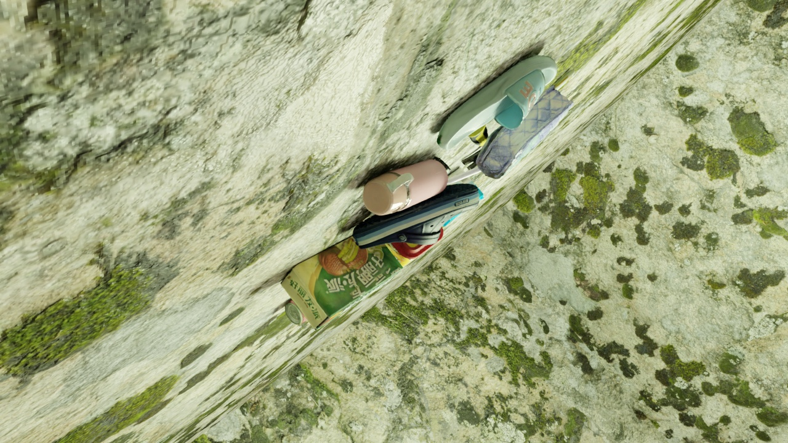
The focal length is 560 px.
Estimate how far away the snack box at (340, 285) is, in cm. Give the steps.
Edges: (290, 320), (395, 250)
Real size parallel to the image plane ≈ 24.7 cm
Size in pixels = √((395 − 290)² + (320 − 250)²) = 126 px
Depth = focal length × real size ÷ size in pixels = 560 × 24.7 ÷ 126 = 109.8 cm
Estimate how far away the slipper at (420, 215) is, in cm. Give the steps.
Edges: (357, 244), (483, 193)
Real size parallel to the image plane ≈ 25.5 cm
Size in pixels = √((483 − 357)² + (244 − 193)²) = 136 px
Depth = focal length × real size ÷ size in pixels = 560 × 25.5 ÷ 136 = 105.0 cm
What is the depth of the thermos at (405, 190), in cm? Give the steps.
Edges: (363, 202), (448, 173)
Real size parallel to the image plane ≈ 14.7 cm
Size in pixels = √((448 − 363)² + (202 − 173)²) = 90 px
Depth = focal length × real size ÷ size in pixels = 560 × 14.7 ÷ 90 = 91.5 cm
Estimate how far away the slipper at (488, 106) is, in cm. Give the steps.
Edges: (440, 147), (555, 62)
Real size parallel to the image plane ≈ 23.1 cm
Size in pixels = √((555 − 440)² + (147 − 62)²) = 143 px
Depth = focal length × real size ÷ size in pixels = 560 × 23.1 ÷ 143 = 90.5 cm
